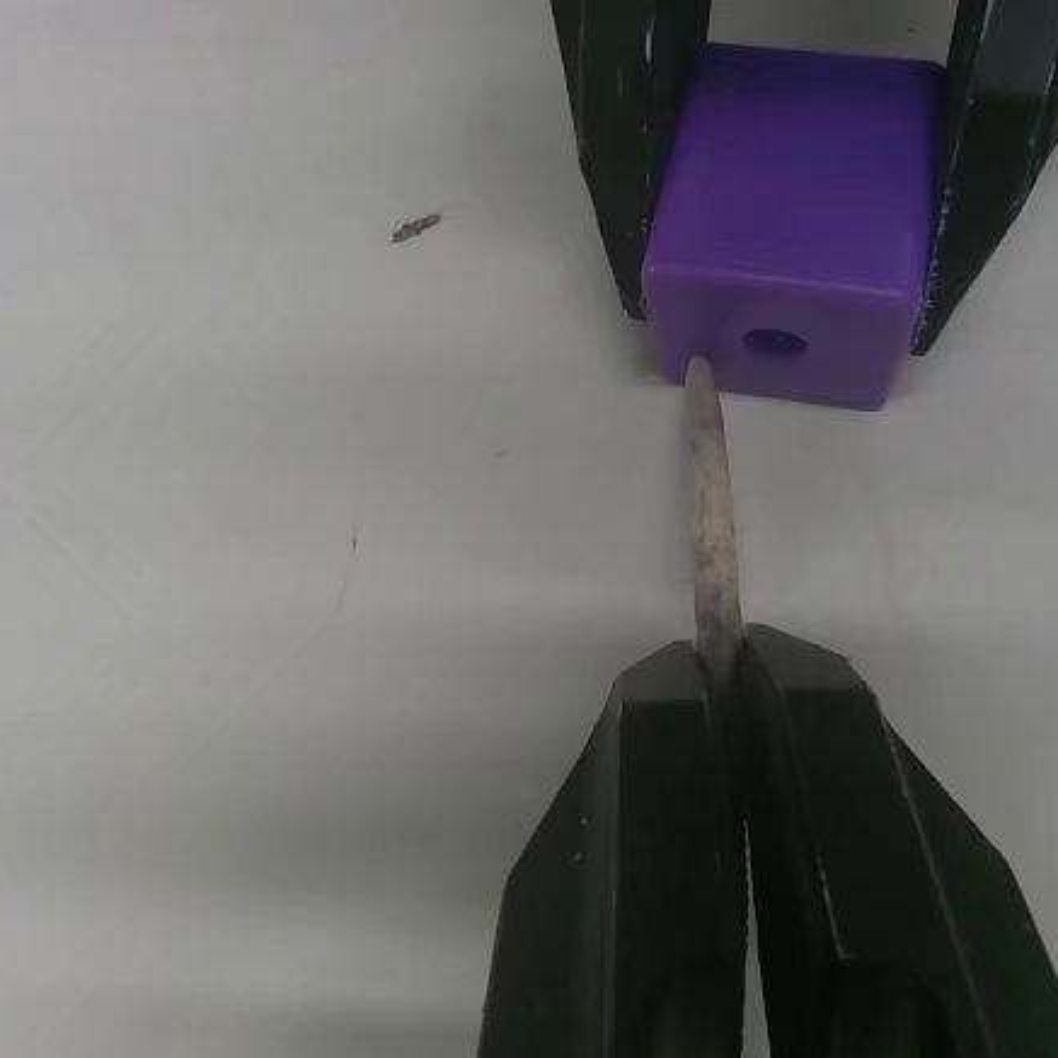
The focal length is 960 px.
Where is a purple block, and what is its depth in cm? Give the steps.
Pixel: (785, 267)
Opposite edges: (767, 396), (815, 53)
Apparent span = √((815 − 767)² + (396 − 53)²) = 346 px
True span ≈ 3.8 cm
Distance from the camera = focal length × true span / apparent span = 960 × 3.8 / 346 = 10.5 cm
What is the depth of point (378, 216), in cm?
13.6
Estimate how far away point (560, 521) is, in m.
0.120
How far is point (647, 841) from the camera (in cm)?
6.4
